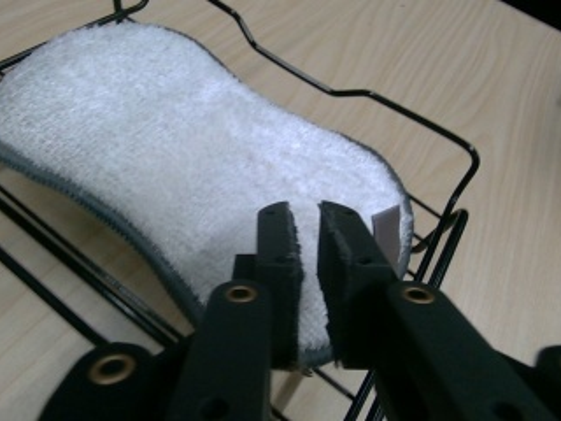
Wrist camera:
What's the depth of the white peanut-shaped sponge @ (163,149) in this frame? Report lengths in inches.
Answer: 5.1 in, roughly.
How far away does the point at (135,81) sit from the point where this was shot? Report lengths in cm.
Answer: About 14.3 cm from the camera.
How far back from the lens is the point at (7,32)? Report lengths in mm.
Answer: It's roughly 219 mm from the lens.
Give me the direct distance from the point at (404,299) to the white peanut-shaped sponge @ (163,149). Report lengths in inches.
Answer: Straight line: 3.7 in.
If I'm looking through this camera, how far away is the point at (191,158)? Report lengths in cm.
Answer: Maybe 13.0 cm.
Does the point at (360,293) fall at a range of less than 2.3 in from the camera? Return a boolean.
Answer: False
